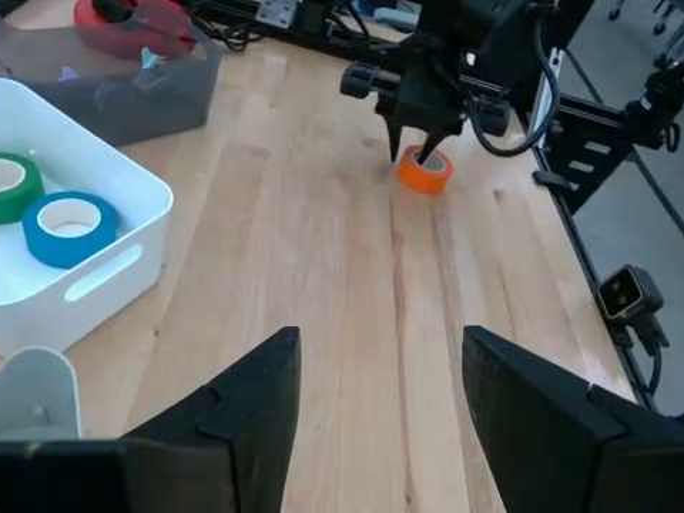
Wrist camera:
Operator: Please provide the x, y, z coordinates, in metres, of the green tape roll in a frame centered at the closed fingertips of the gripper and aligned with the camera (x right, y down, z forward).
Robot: -0.259, -0.077, 0.244
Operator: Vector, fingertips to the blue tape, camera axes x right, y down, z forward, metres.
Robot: -0.210, -0.026, 0.225
